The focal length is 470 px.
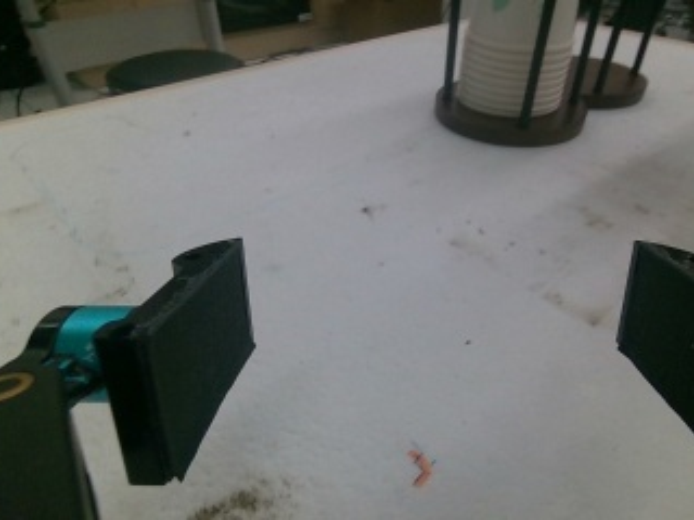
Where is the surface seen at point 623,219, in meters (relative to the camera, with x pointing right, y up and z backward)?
(0.142, 0.021, -0.229)

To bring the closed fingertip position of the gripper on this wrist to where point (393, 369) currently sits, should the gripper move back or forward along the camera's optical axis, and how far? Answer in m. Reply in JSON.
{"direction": "forward", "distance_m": 0.050}

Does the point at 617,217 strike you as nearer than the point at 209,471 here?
No

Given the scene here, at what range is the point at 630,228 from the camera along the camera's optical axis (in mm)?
223

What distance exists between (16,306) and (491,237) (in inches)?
7.95

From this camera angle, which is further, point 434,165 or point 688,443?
point 434,165

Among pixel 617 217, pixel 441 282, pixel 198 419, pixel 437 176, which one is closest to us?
pixel 198 419

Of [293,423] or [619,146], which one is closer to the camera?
[293,423]

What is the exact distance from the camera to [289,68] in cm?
43.6

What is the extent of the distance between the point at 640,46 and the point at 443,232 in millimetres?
287

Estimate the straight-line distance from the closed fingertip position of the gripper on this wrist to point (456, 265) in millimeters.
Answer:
97

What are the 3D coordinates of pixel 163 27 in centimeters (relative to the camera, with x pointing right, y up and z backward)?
(-59.6, 76.6, -160.3)

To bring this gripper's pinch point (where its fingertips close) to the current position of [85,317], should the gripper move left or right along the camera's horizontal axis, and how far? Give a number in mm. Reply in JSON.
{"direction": "left", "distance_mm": 57}

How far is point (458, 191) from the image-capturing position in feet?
0.838

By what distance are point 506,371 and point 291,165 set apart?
0.594 ft

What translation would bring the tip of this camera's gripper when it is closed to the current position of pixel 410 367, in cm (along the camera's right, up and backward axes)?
(0.2, -3.0, -5.1)

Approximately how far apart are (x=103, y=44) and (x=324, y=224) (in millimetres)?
1681

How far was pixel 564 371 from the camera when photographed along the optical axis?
15.7 cm

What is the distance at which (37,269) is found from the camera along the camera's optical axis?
0.215m

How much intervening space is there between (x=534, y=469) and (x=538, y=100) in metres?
0.243

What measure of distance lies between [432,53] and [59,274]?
40.3 centimetres

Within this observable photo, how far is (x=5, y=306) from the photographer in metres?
0.197

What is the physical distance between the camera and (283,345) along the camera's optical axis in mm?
174

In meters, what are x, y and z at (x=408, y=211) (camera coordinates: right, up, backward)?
(0.032, 0.025, -0.241)

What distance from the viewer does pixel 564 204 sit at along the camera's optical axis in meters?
0.241

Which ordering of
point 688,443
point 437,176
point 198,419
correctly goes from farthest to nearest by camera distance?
point 437,176 → point 688,443 → point 198,419

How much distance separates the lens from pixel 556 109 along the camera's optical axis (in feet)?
1.029
